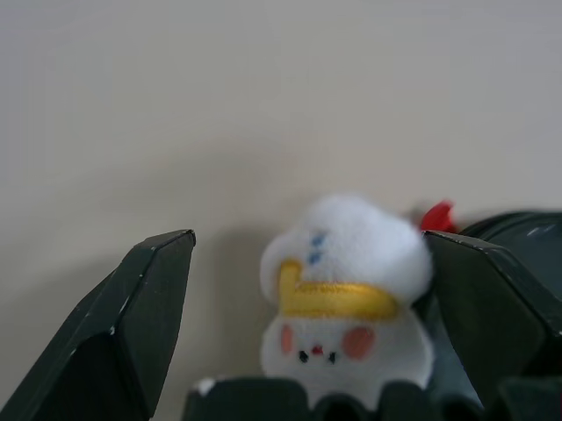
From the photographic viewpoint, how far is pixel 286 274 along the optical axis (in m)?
0.10

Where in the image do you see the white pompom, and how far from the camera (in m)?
(346, 289), 0.095 m

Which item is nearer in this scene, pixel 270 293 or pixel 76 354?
pixel 76 354

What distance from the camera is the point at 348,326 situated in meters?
0.09

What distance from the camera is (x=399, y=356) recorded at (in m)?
0.09

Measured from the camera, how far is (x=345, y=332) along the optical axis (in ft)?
0.31

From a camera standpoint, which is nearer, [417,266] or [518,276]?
[518,276]

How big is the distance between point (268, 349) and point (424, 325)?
1.84 inches

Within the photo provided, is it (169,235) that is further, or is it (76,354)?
(169,235)

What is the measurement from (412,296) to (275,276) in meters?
0.04

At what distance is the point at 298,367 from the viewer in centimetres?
9.6

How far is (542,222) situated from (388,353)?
9.4 centimetres

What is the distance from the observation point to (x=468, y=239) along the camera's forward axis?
0.281 feet

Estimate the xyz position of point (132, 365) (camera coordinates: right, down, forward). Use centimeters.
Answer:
(-2.7, 2.8, 6.2)

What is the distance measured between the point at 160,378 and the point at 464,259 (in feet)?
0.24

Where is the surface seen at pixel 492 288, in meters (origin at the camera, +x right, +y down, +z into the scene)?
(0.044, 0.016, 0.071)

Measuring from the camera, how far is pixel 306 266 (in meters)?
0.10

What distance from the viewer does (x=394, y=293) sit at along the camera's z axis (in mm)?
97
